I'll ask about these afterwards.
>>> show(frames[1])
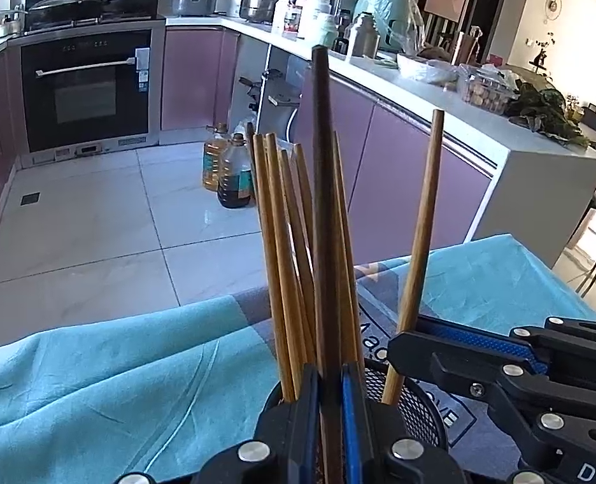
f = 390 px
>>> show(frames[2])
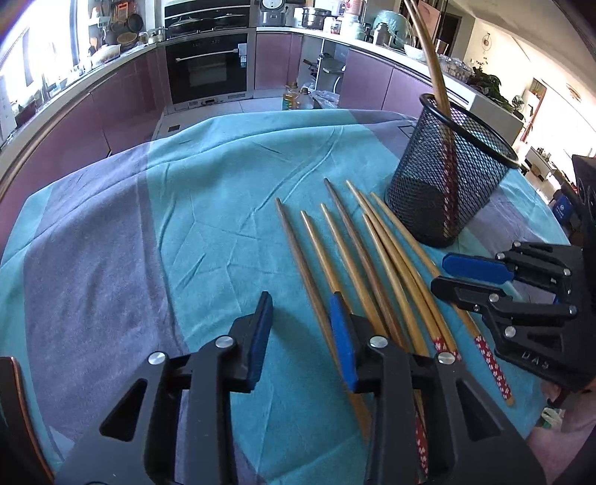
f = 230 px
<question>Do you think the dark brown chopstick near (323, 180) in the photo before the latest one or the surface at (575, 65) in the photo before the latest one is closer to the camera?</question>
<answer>The dark brown chopstick near (323, 180) in the photo before the latest one.</answer>
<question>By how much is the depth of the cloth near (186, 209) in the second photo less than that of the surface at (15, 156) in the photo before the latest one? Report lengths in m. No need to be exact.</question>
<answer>1.6 meters.</answer>
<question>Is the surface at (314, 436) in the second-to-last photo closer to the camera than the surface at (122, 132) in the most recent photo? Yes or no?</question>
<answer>Yes.</answer>
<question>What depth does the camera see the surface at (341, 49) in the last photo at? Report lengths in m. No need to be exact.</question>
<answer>Approx. 1.0 meters.</answer>
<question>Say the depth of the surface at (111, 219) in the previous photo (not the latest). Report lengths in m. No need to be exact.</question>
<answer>Approx. 1.6 meters.</answer>
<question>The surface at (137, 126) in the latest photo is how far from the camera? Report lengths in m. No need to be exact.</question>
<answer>Approx. 1.0 meters.</answer>
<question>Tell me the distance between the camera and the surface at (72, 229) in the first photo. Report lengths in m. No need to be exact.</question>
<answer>Approx. 1.5 meters.</answer>
